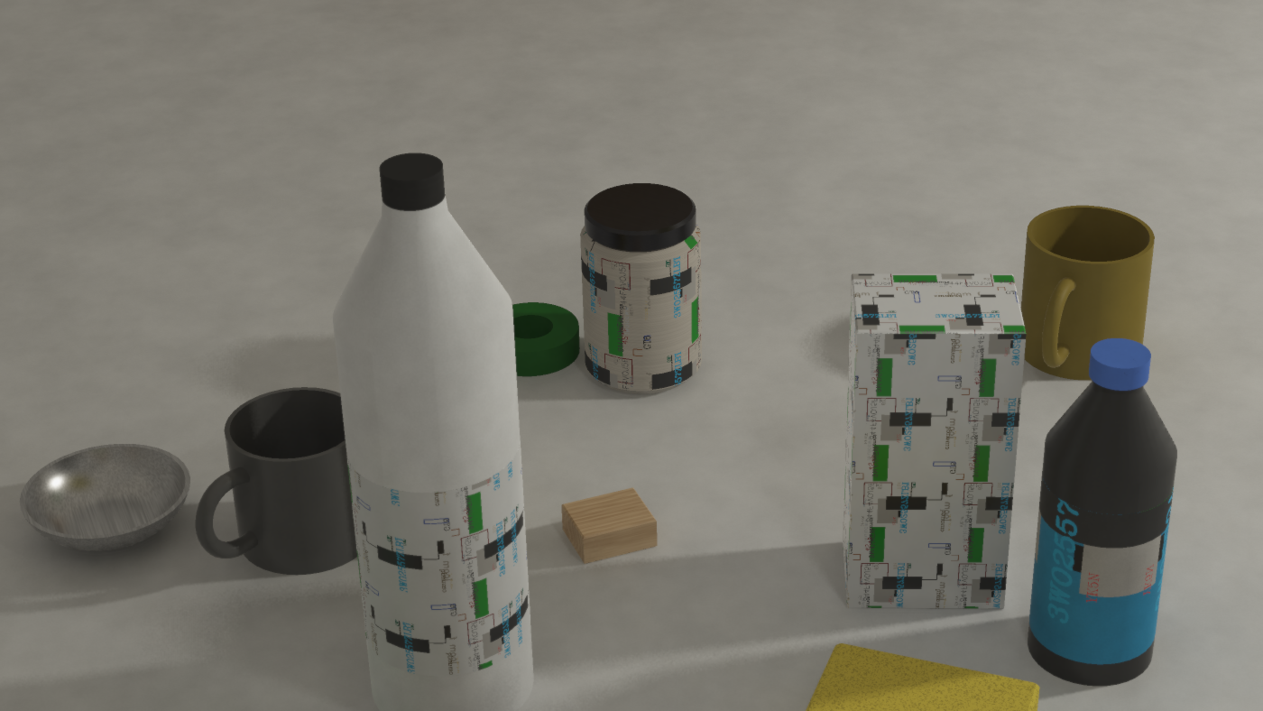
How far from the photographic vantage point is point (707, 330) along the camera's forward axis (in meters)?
1.53

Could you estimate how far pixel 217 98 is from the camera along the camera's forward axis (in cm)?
187.8

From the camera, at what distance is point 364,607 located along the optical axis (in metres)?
1.17

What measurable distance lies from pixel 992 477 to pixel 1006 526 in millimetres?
34

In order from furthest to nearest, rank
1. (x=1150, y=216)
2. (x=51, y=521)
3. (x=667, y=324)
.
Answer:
(x=1150, y=216), (x=667, y=324), (x=51, y=521)

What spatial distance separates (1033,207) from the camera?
167.3 centimetres

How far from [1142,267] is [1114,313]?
0.03m

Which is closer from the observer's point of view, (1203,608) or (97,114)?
(1203,608)

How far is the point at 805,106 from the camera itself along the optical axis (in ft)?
6.03

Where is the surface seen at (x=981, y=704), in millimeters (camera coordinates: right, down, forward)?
(180, 180, 1144)

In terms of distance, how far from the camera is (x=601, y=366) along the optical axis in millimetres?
1453

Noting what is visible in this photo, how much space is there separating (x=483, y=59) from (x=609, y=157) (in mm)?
230

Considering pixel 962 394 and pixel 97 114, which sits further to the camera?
pixel 97 114

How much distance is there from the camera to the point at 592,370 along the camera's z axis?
146.4 cm

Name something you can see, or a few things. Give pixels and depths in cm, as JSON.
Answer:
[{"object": "box", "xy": [931, 438], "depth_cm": 119.5}, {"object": "bottle", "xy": [434, 457], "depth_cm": 108.1}]

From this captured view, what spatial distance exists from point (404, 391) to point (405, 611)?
5.27 inches

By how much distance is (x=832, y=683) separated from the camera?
1161mm

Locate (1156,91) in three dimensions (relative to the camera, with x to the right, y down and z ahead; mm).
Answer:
(436, -220, 1848)
